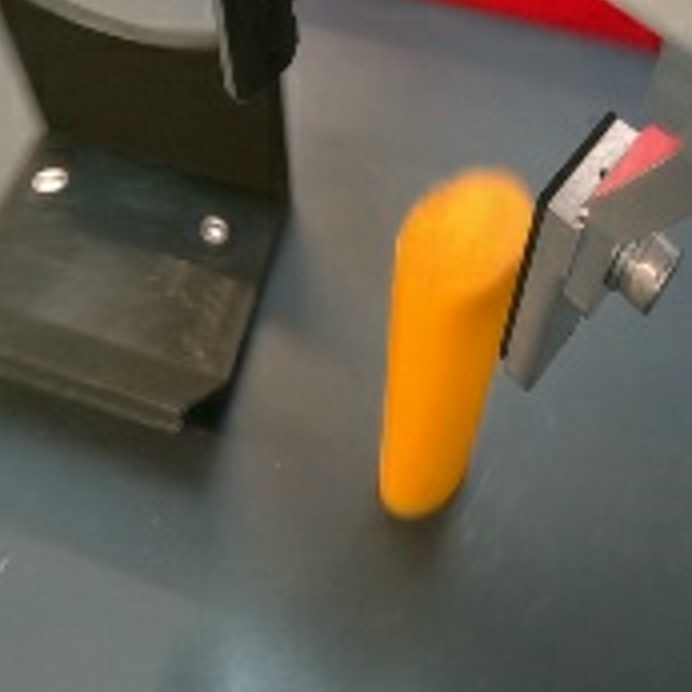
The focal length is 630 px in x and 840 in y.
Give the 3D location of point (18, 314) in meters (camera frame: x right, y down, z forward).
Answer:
(-0.126, -0.009, 0.239)

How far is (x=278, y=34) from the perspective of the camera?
0.169m

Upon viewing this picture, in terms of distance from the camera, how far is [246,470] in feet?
0.736

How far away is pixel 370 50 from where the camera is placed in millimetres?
312

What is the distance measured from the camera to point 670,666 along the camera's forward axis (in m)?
0.198

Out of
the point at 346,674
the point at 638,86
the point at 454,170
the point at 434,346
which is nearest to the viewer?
the point at 434,346

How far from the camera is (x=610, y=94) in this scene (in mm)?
298

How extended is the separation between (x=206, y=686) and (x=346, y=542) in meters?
0.055

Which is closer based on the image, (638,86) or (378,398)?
(378,398)

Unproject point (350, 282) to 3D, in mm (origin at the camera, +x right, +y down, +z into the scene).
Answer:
(2, -20, 256)

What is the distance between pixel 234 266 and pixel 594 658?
0.545 feet

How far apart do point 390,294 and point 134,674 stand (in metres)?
0.137

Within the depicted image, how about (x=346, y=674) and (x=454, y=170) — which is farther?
(x=454, y=170)

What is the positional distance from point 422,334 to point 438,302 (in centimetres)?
1.1

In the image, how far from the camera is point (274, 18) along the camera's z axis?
16.5 cm

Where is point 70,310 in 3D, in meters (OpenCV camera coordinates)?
(-0.107, -0.011, 0.242)

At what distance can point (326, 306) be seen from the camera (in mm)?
251

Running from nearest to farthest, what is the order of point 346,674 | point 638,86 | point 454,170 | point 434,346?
point 434,346, point 346,674, point 454,170, point 638,86

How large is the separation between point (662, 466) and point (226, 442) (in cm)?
15.7

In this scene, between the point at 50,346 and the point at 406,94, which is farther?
the point at 406,94

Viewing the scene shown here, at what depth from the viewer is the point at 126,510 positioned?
219 mm

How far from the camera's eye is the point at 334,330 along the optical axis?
24.7cm

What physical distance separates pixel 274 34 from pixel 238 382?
0.104 meters
